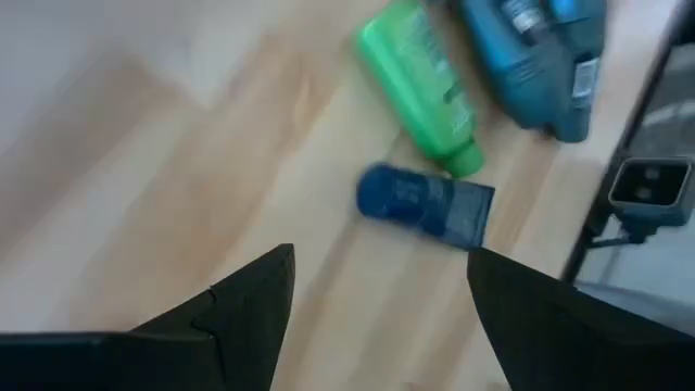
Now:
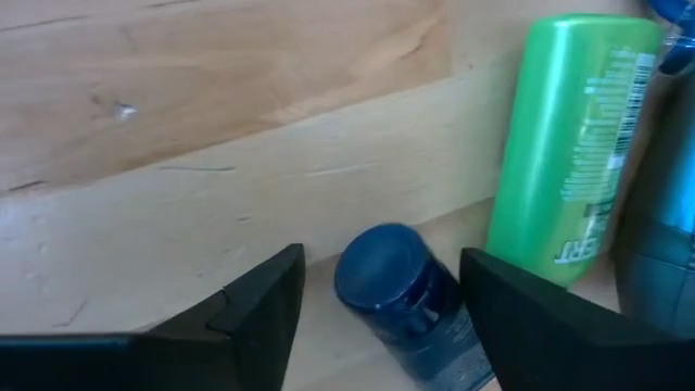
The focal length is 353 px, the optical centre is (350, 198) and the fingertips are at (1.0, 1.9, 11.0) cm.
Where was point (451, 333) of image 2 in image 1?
[434, 199]
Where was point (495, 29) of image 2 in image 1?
[338, 55]
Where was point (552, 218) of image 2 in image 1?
[435, 113]
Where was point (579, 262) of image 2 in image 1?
[466, 123]
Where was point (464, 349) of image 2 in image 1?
[450, 204]
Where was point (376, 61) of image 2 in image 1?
[298, 113]
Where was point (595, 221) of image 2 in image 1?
[457, 97]
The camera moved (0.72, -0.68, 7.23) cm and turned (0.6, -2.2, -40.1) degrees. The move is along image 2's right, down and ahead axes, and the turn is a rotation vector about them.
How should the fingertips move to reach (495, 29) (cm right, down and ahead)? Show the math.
In image 1: (338, 55)
Lens distortion: small
Corrected for the turn = (338, 55) rotated by (-0.6, 2.2, 40.1) degrees = (444, 89)
Parallax in y = 89 - 29 = 60 px
Pixels from centre = 89 - 198 = -109 px
Depth = (focal length * move down - pixels from centre * move ahead) / parallax = (353 * (-0.68) - (-109) * 7.23) / 60 = (-240.04 - (-788.07)) / 60 = 548.03 / 60 = 9.1 cm
Right of the camera = (x - centre x) * depth / focal length = (495 - 350) * 9.1 / 353 = 3.7 cm
Down from the camera = (y - centre y) * depth / focal length = (29 - 198) * 9.1 / 353 = -4.4 cm
From the fingertips = (right, down, depth) - fingertips = (3.7, -4.4, 9.1) - (1.0, 1.9, 11.0) = (2.7, -6.3, -1.9) cm
Between the fingers? no
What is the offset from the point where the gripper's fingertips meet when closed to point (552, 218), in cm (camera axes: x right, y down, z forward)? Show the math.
In image 1: (435, 113)
Lens distortion: small
Corrected for the turn = (435, 113) rotated by (-0.6, 2.2, 40.1) degrees = (482, 196)
Parallax in x = 482 - 552 = -70 px
Pixels from centre = 482 - 350 = 132 px
Depth = (focal length * move right - pixels from centre * move ahead) / parallax = (353 * 0.72 - 132 * 7.23) / (-70) = (254.16 - 954.36) / (-70) = -700.2 / (-70) = 10.0 cm
Right of the camera = (x - centre x) * depth / focal length = (552 - 350) * 10.0 / 353 = 5.7 cm
Down from the camera = (y - centre y) * depth / focal length = (218 - 198) * 10.0 / 353 = 0.6 cm
From the fingertips = (right, down, depth) - fingertips = (5.7, 0.6, 10.0) - (1.0, 1.9, 11.0) = (4.7, -1.3, -1.0) cm
Between the fingers? maybe
